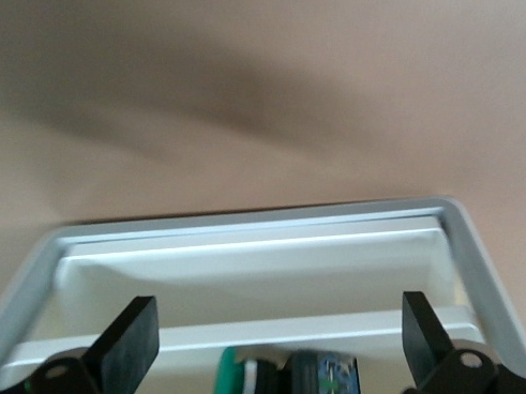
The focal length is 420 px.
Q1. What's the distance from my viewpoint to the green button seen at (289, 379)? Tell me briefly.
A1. 21.8 cm or so.

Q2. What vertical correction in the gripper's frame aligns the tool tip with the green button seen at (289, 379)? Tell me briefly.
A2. Go 6.6 cm down.

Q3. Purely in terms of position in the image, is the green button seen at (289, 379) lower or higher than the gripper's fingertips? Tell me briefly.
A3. The green button seen at (289, 379) is lower in the image.

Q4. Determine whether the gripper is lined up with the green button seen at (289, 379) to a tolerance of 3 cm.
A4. nope

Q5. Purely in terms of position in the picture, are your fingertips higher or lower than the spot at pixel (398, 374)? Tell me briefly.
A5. In the picture, the fingertips appear higher than the spot at pixel (398, 374).

